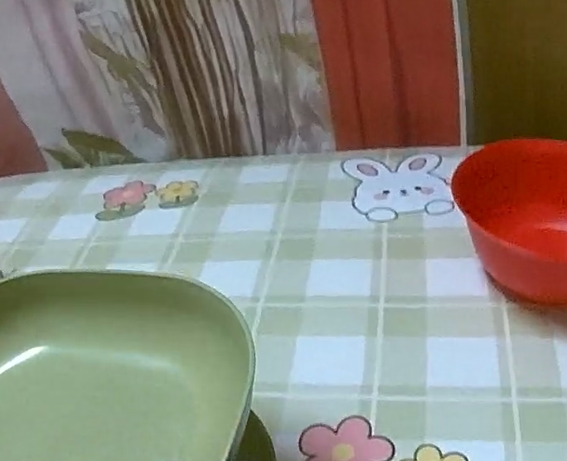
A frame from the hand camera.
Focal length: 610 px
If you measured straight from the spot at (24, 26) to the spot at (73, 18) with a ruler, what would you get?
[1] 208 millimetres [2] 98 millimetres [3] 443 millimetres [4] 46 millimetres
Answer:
[4]
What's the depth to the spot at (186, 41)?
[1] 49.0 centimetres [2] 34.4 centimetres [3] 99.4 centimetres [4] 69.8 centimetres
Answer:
[1]
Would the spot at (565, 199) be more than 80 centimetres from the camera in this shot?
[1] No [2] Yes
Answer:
[1]
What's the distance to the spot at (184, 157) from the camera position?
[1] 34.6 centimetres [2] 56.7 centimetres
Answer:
[2]
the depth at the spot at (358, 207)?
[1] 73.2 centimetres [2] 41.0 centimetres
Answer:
[2]
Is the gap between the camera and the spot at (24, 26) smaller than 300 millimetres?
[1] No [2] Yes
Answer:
[1]
